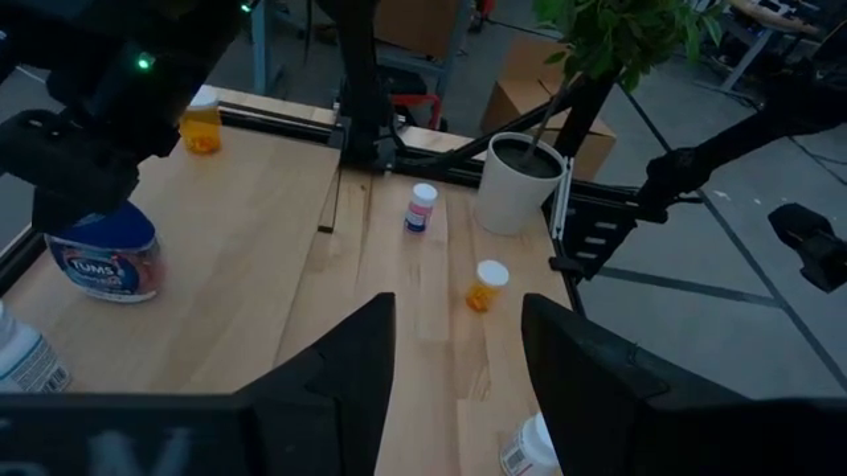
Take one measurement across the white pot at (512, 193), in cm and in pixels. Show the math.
True size ≈ 11.1 cm
Opposite edges: (482, 177), (550, 192)
Size in pixels = √((550 - 482)² + (192 - 177)²) = 70 px
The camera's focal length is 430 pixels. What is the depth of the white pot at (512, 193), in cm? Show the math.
Depth = focal length × true size / size in pixels = 430 × 11.1 / 70 = 68.2 cm
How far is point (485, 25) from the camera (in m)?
4.48
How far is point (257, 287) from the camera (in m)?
0.39
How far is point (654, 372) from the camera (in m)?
0.07
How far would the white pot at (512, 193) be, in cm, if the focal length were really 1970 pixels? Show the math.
Depth = focal length × true size / size in pixels = 1970 × 11.1 / 70 = 312.4 cm
